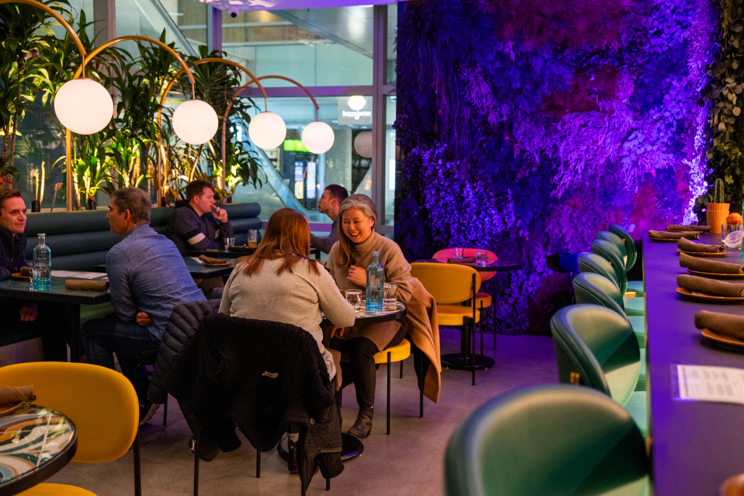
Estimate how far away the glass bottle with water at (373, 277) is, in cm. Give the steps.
Edge pixels: (375, 251), (373, 311)
Actual span ~ 32.8 cm
Span in the image = sqrt((375 - 373)**2 + (311 - 251)**2) = 60 px
Focal length ~ 650 px
Distance from the camera = focal length * actual span / span in the image = 650 * 32.8 / 60 = 355.3 cm
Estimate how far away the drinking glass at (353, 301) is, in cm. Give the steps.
Edge pixels: (357, 289), (356, 317)
Actual span ~ 14.9 cm
Span in the image = sqrt((357 - 356)**2 + (317 - 289)**2) = 28 px
Distance from the camera = focal length * actual span / span in the image = 650 * 14.9 / 28 = 345.9 cm
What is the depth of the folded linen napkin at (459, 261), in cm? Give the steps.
Edge pixels: (446, 261), (476, 260)
Actual span ~ 24.4 cm
Span in the image = sqrt((476 - 446)**2 + (261 - 260)**2) = 30 px
Distance from the camera = focal length * actual span / span in the image = 650 * 24.4 / 30 = 528.7 cm
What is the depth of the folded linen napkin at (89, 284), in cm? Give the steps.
Edge pixels: (65, 284), (109, 285)
Actual span ~ 25.4 cm
Span in the image = sqrt((109 - 65)**2 + (285 - 284)**2) = 44 px
Distance from the camera = focal length * actual span / span in the image = 650 * 25.4 / 44 = 375.2 cm
